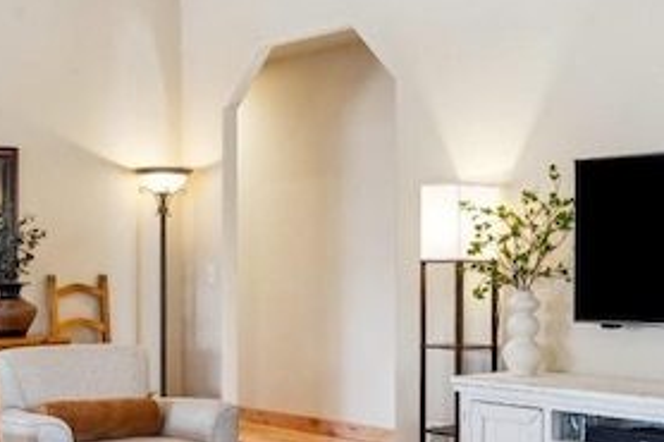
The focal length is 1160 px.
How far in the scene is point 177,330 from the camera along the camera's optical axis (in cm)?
736

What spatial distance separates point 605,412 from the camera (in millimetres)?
4470

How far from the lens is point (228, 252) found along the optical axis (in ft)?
23.3

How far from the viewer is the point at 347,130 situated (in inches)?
313

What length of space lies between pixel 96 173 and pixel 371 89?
1928 mm

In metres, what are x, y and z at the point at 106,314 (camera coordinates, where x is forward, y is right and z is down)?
(6.94, -1.36, 0.56)

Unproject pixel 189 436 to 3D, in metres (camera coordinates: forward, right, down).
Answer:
(4.72, -0.58, 0.88)

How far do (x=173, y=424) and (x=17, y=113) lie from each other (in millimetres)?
2611

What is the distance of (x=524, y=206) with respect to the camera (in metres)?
5.35

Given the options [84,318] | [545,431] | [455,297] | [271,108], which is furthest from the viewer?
[271,108]

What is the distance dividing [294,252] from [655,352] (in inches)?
153

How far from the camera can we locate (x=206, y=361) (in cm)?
722

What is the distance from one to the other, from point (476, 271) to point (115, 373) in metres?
1.74

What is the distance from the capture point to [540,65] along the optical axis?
5.30m

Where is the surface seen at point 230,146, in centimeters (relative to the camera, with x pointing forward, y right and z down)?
(718, -63, -45)

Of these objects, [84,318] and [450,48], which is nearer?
[450,48]

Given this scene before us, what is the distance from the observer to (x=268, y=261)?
8610 millimetres

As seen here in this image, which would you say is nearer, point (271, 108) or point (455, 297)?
point (455, 297)

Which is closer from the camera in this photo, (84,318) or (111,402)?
(111,402)

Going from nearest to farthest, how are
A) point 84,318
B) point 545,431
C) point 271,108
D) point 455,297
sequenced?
point 545,431
point 455,297
point 84,318
point 271,108

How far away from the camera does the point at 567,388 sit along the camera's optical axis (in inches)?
182

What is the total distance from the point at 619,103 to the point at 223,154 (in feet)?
9.32

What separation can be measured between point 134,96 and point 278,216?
1.72 m
